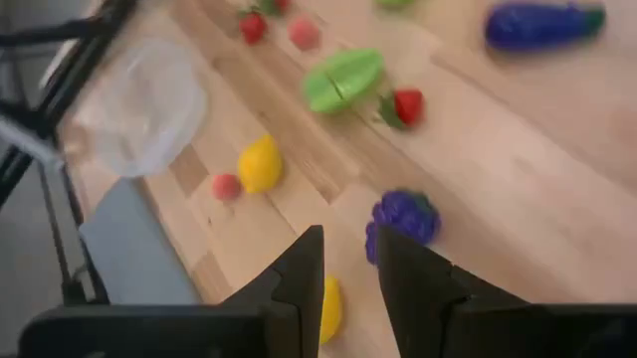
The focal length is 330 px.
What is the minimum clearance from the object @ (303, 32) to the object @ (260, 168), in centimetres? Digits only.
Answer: 10.6
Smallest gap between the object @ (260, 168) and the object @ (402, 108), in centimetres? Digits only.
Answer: 10.4
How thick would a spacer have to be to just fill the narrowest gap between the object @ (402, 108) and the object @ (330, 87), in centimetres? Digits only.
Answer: 2.2
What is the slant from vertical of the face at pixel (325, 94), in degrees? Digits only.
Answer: 74
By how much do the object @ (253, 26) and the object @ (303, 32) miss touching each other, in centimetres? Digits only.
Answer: 2.8
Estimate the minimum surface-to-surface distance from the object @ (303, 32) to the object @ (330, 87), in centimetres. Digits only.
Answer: 6.2
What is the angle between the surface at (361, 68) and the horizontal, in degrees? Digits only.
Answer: 27
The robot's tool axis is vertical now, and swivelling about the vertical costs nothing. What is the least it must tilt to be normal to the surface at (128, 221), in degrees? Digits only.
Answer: 5
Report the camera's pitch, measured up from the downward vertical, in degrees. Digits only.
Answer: 32
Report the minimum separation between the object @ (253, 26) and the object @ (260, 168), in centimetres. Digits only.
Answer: 14.2
